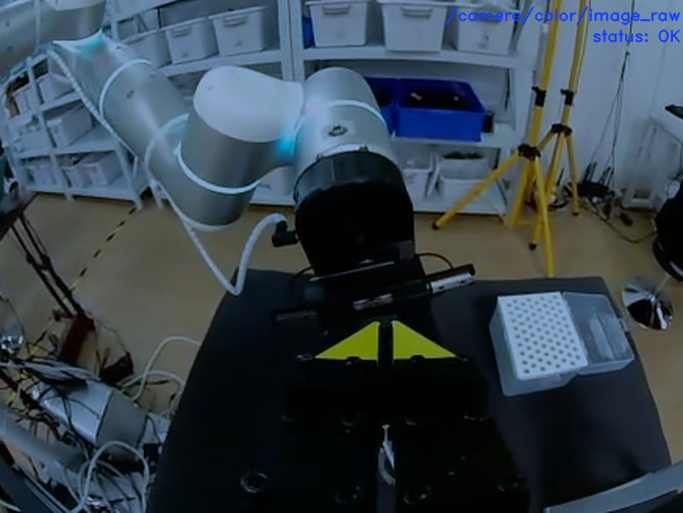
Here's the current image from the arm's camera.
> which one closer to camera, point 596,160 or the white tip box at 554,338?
The white tip box at 554,338.
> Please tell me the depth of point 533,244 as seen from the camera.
159 centimetres, roughly.
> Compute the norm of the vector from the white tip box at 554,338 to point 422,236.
I'd say 144 centimetres.
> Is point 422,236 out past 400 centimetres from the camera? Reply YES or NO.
NO
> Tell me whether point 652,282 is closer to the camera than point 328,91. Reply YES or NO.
NO
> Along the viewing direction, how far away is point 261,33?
Somewhere near 131 centimetres.
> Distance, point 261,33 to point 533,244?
About 181 centimetres.
